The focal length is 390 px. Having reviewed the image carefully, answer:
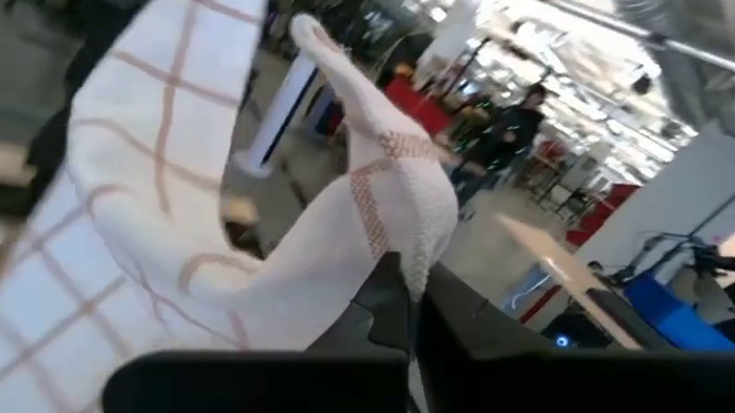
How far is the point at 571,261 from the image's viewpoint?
266.4 cm

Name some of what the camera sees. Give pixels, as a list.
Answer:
- cloth [161,233]

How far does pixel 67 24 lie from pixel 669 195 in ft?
18.242

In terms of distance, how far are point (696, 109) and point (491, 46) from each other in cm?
221.7

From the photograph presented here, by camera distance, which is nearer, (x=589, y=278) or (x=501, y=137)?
(x=589, y=278)

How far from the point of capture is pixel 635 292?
9.352 ft

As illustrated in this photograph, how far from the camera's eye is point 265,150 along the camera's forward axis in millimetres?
3013

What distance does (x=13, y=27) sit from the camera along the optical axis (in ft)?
8.325

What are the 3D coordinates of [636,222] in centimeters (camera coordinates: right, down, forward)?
(279.5, 17.0, 405.4)

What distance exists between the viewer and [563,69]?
4.568m

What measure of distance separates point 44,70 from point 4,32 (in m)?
0.426

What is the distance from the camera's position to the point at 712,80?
389.7 cm

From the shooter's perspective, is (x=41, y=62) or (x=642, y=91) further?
(x=642, y=91)

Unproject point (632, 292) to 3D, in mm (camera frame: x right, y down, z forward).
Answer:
(1947, 635, 2858)

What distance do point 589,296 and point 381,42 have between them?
11.628 feet

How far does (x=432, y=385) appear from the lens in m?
0.074

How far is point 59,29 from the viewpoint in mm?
2818

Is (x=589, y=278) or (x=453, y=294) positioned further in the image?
(x=589, y=278)
